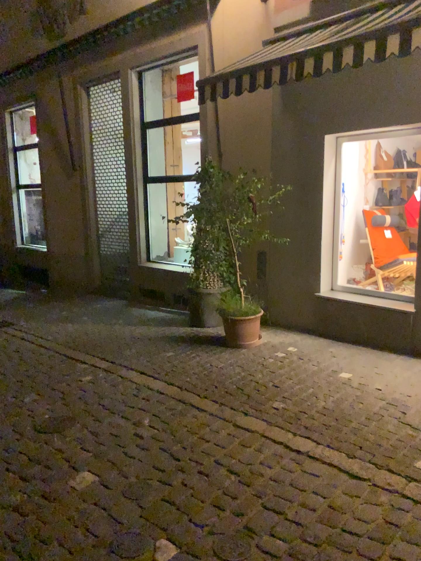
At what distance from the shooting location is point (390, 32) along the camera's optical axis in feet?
10.4

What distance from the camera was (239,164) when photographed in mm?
4988

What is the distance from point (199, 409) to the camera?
3633 millimetres

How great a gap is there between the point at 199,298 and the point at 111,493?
261 cm

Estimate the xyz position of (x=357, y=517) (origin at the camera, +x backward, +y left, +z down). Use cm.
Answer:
(-238, -75, 124)

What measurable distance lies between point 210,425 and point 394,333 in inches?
90.6

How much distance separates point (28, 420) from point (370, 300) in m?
3.44

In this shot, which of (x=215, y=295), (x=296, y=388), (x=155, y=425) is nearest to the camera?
(x=155, y=425)

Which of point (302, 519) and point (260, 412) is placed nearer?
point (302, 519)

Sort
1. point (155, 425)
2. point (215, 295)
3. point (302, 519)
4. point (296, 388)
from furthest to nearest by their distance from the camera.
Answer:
1. point (215, 295)
2. point (296, 388)
3. point (155, 425)
4. point (302, 519)

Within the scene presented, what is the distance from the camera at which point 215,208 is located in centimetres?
462

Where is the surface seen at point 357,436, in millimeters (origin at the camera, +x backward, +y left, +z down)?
(-3119, -989, 1082)

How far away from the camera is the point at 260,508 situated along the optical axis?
2459 mm

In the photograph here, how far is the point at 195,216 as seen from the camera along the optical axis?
4.62 m

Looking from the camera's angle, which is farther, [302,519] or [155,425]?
[155,425]

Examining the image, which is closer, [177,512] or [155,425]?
[177,512]

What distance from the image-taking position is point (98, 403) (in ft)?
12.4

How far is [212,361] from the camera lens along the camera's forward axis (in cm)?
462

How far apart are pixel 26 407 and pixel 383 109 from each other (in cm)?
420

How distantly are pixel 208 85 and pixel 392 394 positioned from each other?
10.6 feet

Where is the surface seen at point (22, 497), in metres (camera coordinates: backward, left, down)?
(-2.57, 1.03, 1.23)

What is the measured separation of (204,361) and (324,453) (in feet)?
6.16

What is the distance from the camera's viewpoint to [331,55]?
11.3 feet
